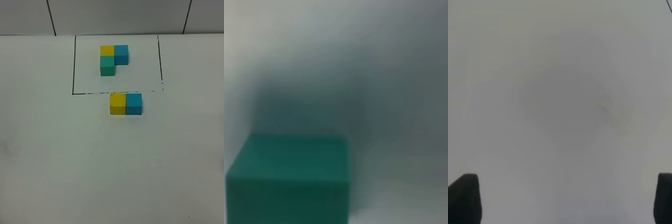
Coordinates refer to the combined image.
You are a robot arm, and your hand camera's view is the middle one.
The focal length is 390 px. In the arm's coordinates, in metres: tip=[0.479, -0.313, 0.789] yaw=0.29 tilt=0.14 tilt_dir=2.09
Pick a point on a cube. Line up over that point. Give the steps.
Cube: at (288, 203)
Spot straight below the gripper: (327, 200)
Error right in the image ≈ -0.013 m
Error up in the image ≈ 0.000 m
Image right, in the arm's axes = (cos(yaw), sin(yaw)) = (cos(0.29), sin(0.29)) = (0.958, 0.286)
Image up, in the arm's axes = (-sin(yaw), cos(yaw)) = (-0.286, 0.958)
Move = error right × image right + error up × image up = -0.013 × (0.958, 0.286) + 0.000 × (-0.286, 0.958) = (-0.012, -0.004) m
Goal = tip + move = (0.479, -0.313) + (-0.012, -0.004) = (0.467, -0.317) m
Length of the move = √((-0.012)² + (-0.004)²) = 0.013 m
Lined up already (within 0.02 m)? 0.013 < 0.02, so yes
